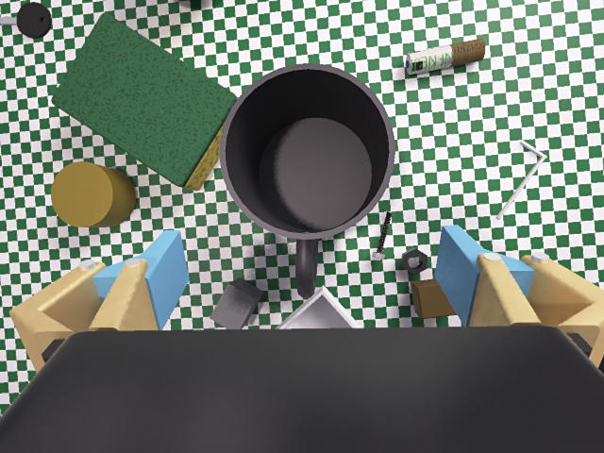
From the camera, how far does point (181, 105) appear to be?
244 mm

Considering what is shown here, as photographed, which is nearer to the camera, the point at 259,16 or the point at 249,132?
the point at 249,132

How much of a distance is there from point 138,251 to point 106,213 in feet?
0.136

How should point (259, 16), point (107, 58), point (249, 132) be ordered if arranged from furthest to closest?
point (259, 16)
point (107, 58)
point (249, 132)

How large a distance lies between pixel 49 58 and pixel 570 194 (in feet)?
1.315

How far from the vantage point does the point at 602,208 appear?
0.254 m

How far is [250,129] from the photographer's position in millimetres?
220

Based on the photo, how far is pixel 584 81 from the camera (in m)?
0.255

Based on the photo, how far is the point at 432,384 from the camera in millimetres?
65

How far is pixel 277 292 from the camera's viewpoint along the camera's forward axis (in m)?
0.274

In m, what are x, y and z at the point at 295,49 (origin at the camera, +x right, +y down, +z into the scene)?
(-0.005, -0.131, 0.272)

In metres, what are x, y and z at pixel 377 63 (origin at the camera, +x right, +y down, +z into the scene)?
(0.055, -0.118, 0.267)

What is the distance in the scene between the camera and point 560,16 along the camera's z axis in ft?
0.841

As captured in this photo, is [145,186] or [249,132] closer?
[249,132]

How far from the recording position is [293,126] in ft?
0.881

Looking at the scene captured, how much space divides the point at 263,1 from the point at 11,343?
1.081ft

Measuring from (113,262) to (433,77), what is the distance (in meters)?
0.275
